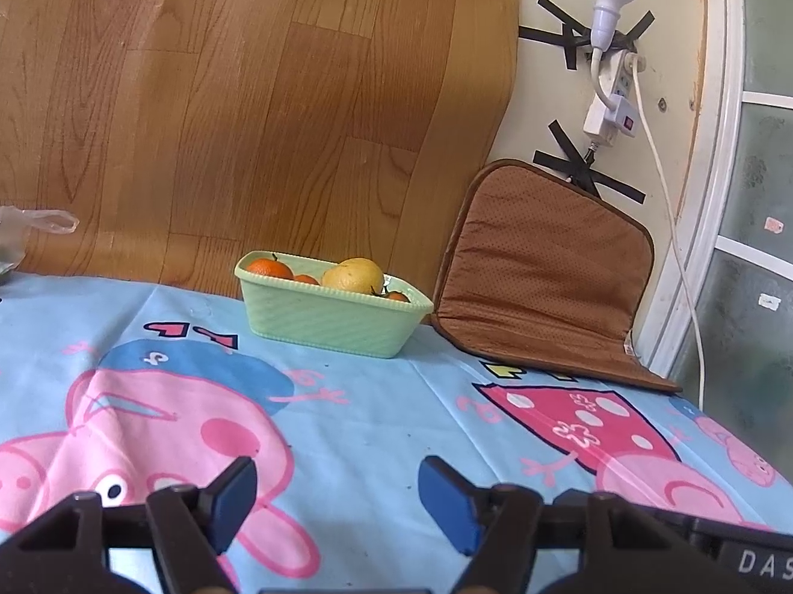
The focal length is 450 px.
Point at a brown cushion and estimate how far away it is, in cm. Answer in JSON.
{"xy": [545, 272], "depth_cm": 56.2}
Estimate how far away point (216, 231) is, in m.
0.48
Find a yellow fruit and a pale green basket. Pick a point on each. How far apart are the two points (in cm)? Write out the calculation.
Yellow fruit: at (358, 275), depth ≈ 42.0 cm
Pale green basket: at (284, 310), depth ≈ 35.5 cm
Gap across the image ≈ 7.3 cm
Depth gap = 42.0 - 35.5 = 6.5 cm
Straight-line distance = sqrt(gap across the image^2 + depth gap^2) = sqrt(7.3^2 + 6.5^2) = 9.8 cm
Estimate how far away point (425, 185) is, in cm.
50.3
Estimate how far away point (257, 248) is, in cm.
50.4
